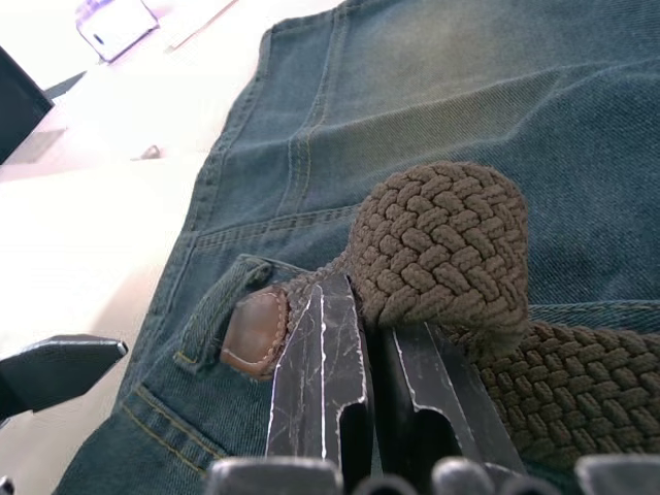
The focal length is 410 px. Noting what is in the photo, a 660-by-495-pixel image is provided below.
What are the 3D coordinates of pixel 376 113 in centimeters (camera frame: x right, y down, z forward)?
(2.6, -7.7, 23.3)

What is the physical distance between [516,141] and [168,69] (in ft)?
1.422

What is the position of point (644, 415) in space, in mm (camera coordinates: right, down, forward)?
(67, 36, 87)

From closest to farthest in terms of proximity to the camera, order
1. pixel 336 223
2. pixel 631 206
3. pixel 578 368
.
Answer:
pixel 578 368 < pixel 631 206 < pixel 336 223

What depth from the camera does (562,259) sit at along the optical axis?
134 millimetres

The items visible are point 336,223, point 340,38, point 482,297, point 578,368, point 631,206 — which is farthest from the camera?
point 340,38

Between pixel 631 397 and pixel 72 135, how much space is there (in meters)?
0.590

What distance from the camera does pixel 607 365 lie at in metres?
0.092

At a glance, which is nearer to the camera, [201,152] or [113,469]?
[113,469]

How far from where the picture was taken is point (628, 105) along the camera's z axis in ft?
0.479

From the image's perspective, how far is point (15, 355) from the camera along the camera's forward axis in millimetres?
168

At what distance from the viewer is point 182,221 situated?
0.275 metres

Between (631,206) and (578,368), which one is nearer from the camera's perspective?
(578,368)

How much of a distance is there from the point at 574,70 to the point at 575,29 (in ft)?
0.105

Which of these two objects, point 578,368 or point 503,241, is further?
point 578,368

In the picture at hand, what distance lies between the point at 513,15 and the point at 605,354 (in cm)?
20.1

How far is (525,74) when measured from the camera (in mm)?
189

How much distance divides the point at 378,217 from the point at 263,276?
0.112 metres

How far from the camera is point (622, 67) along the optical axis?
0.515ft

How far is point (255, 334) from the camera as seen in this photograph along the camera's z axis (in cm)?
14.9

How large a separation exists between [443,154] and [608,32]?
8.5cm

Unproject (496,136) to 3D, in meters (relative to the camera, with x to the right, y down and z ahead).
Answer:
(0.072, -0.049, 0.177)

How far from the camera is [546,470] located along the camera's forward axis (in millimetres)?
92
